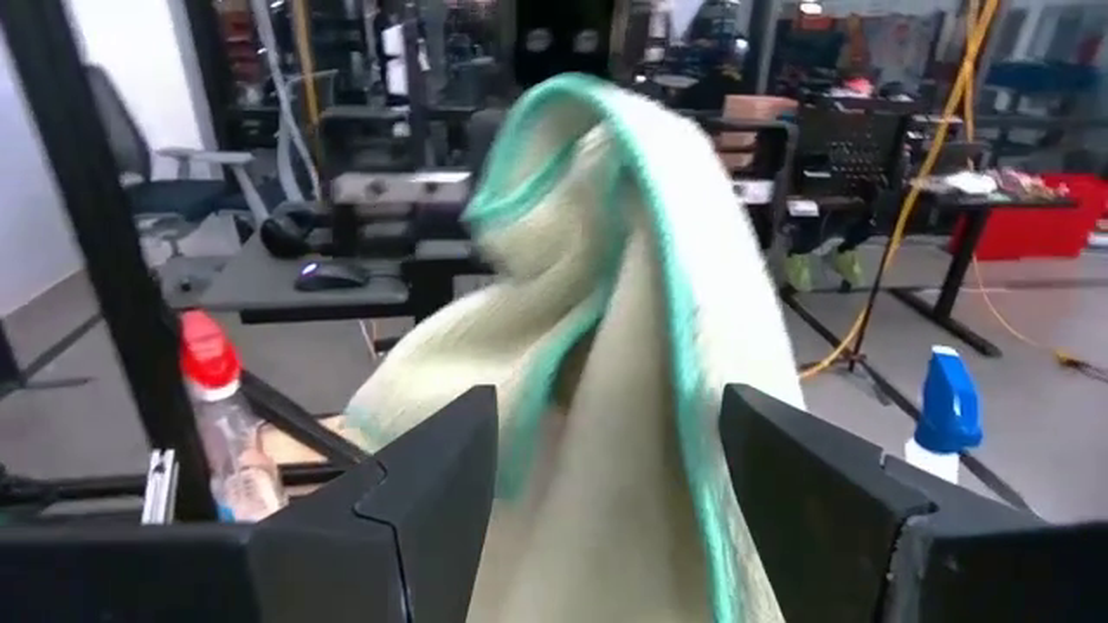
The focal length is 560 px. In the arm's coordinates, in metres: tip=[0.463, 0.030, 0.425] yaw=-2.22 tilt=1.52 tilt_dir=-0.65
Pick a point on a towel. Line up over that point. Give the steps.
Towel: pixel (605, 346)
Spot straight below the gripper: (607, 548)
Error right in the image ≈ -0.001 m
Error up in the image ≈ 0.022 m
Image right, in the arm's axes = (cos(yaw), sin(yaw)) = (cos(-2.22), sin(-2.22)) = (-0.605, -0.797)
Image up, in the arm's axes = (-sin(yaw), cos(yaw)) = (0.797, -0.605)
Move = error right · image right + error up · image up = -0.001 · (-0.605, -0.797) + 0.022 · (0.797, -0.605) = (0.018, -0.013) m
Target = tip + move = (0.463, 0.030) + (0.018, -0.013) = (0.481, 0.017) m
Distance to move = √(0.018² + (-0.013)²) = 0.022 m
Lined up to begin with (within 0.02 m)? 0.022 ≥ 0.02, so no
